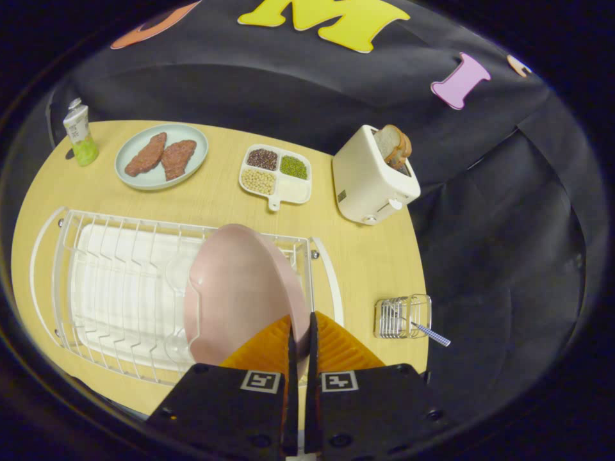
What's the distance from my viewpoint to the counter at pixel (364, 256)? (Unit: centimetres) A rough figure will do. Use a full sentence. The counter at pixel (364, 256) appears at a camera distance of 45 centimetres.
How far is the spot at pixel (337, 171) located from the counter at pixel (364, 256)? (Unit: centimetres) A rough figure will do. Reply in plain English. Straight-line distance, the spot at pixel (337, 171) to the counter at pixel (364, 256): 24 centimetres.
Estimate depth: the spot at pixel (256, 359). (Unit: centimetres) A rough figure will do. Use a full sentence. In this image, the depth of the spot at pixel (256, 359) is roughly 8 centimetres.
Figure out whether the spot at pixel (299, 346) or the spot at pixel (337, 171) is nearer the camera. Use a full sentence. The nearer to the camera, of the spot at pixel (337, 171) and the spot at pixel (299, 346), is the spot at pixel (299, 346).
What's the depth to the spot at pixel (476, 283)? (Unit: centimetres) A rough figure will do. Use a full sentence. Seen from the camera, the spot at pixel (476, 283) lies at a depth of 64 centimetres.
The spot at pixel (326, 306) and the spot at pixel (246, 168): which is further from the camera? Use a full sentence. Between the spot at pixel (326, 306) and the spot at pixel (246, 168), the greater distance from the camera belongs to the spot at pixel (246, 168).
